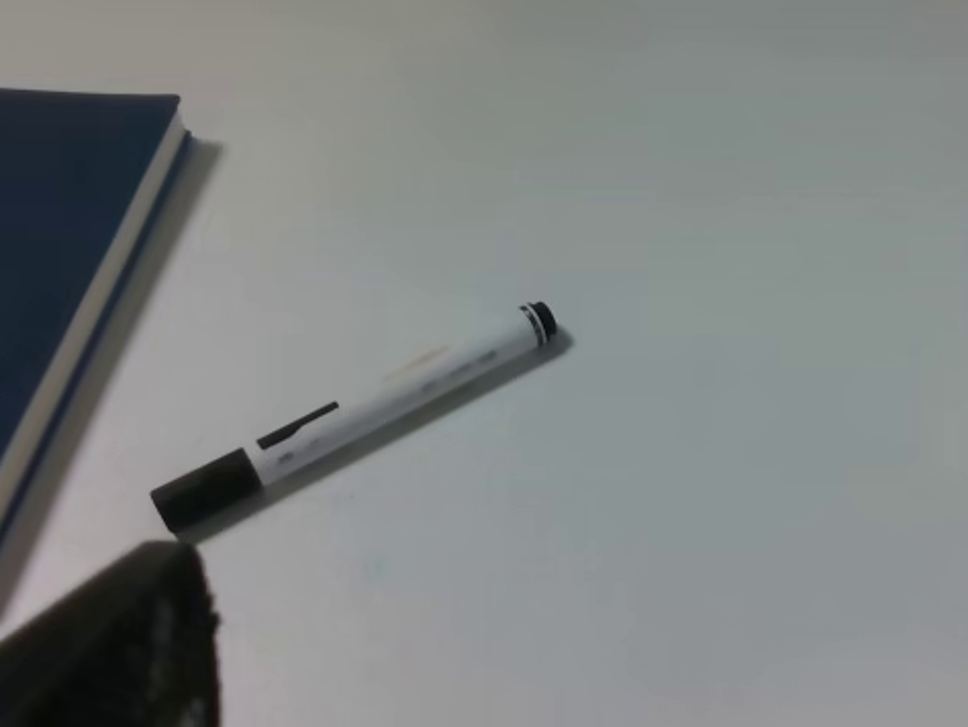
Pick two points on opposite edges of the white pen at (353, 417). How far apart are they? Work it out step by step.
Real size: about 14.2 cm
Edge pixels: (162, 514), (552, 317)
Apparent size = sqrt((552 - 162)^2 + (514 - 317)^2) = 437 px
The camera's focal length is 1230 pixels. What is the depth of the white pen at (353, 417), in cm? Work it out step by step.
Depth = focal length * real size / apparent size = 1230 * 14.2 / 437 = 40.0 cm
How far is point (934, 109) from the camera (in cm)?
52.8
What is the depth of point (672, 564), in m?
0.387
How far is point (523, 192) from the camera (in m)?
0.495
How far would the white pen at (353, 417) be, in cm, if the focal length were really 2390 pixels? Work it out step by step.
Depth = focal length * real size / apparent size = 2390 * 14.2 / 437 = 77.7 cm
